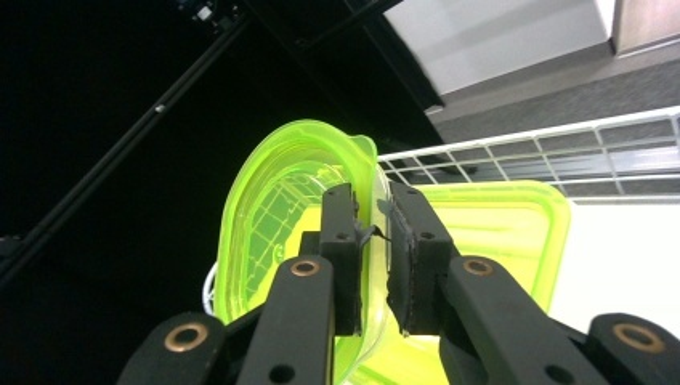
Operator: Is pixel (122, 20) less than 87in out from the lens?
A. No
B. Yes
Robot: B. Yes
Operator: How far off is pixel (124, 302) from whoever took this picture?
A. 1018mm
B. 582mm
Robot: A. 1018mm
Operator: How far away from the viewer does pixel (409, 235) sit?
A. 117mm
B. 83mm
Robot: B. 83mm
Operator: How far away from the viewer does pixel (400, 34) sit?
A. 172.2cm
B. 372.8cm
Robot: A. 172.2cm
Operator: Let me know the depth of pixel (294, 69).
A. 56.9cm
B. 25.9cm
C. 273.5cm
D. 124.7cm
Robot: D. 124.7cm
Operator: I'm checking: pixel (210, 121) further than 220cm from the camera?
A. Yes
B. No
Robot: B. No
